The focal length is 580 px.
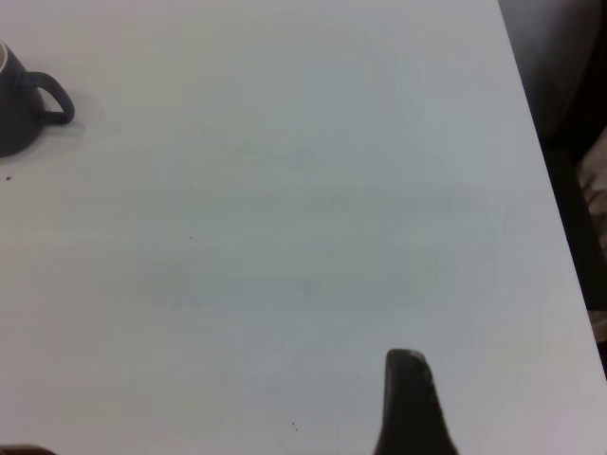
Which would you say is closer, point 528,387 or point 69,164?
point 528,387

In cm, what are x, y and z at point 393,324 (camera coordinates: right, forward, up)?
(8.0, 48.5, -7.8)

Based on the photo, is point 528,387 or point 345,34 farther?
point 345,34

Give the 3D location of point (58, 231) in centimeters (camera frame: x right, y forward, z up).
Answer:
(-21.4, 51.8, 0.1)

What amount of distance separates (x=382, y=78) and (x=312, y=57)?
80 mm

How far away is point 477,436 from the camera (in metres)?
0.443

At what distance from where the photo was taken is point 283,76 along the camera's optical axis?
61.8 cm

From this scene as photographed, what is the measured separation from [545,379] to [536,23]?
77.0 cm

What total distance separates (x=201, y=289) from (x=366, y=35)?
351mm

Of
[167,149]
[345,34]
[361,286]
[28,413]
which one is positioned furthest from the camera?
[345,34]

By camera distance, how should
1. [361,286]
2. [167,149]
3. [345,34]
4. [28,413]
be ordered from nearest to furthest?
[28,413]
[361,286]
[167,149]
[345,34]

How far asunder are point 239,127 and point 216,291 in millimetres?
180

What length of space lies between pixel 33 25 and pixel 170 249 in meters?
0.329

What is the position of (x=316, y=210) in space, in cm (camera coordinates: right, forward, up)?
(1.7, 53.7, 2.0)

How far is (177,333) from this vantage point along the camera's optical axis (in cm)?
47.5

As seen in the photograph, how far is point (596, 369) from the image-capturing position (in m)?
0.472

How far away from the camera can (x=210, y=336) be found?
0.475 metres

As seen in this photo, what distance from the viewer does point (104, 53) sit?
625mm

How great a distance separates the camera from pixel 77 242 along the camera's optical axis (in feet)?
1.685

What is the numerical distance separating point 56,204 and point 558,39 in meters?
0.887

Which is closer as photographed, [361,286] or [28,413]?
[28,413]

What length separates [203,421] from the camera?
442 mm

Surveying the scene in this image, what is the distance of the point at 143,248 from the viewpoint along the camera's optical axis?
51.2 cm
